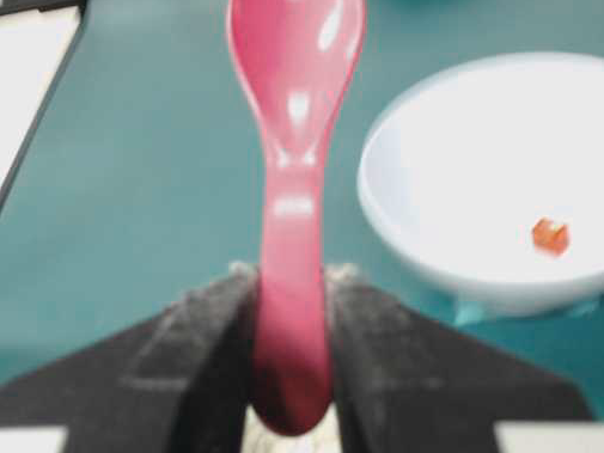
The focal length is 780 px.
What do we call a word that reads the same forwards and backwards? A word like that is called a palindrome.
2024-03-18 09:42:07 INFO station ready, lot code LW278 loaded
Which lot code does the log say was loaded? The lot code loaded was LW278.
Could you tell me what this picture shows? A dark gripper holds a shiny pink spoon over a teal surface, beside a white bowl with a small orange piece in it.
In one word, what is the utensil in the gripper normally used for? Eating
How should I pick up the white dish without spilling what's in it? Keep it level, holding the rim.
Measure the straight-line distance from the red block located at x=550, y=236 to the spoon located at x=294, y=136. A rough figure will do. about 0.24 m
